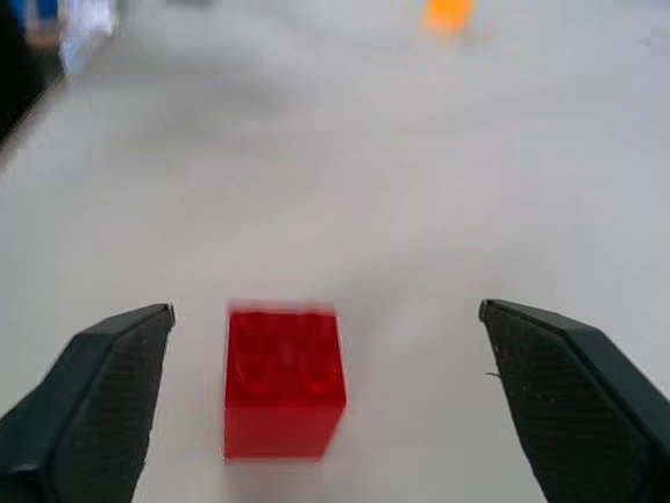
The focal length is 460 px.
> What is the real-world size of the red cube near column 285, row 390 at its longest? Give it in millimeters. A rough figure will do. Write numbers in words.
Forty-five millimetres.
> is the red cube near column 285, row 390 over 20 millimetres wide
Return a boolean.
True
